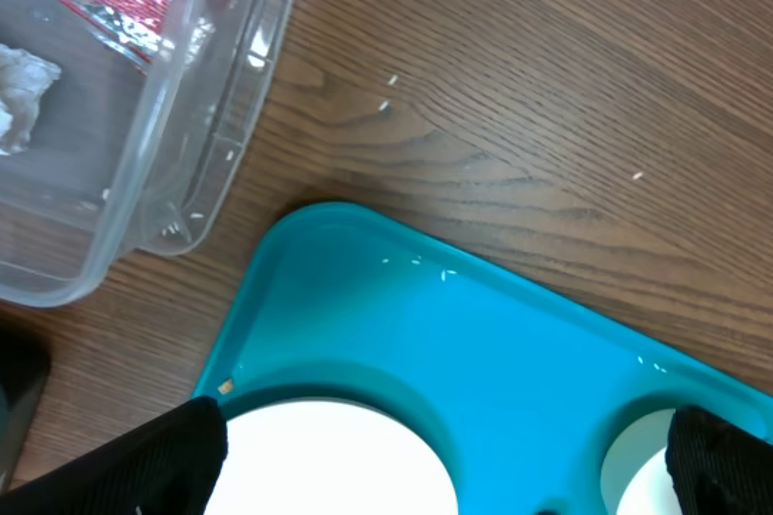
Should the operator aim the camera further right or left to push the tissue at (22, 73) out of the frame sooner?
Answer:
Right
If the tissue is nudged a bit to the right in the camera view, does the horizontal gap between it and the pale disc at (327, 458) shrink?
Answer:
Yes
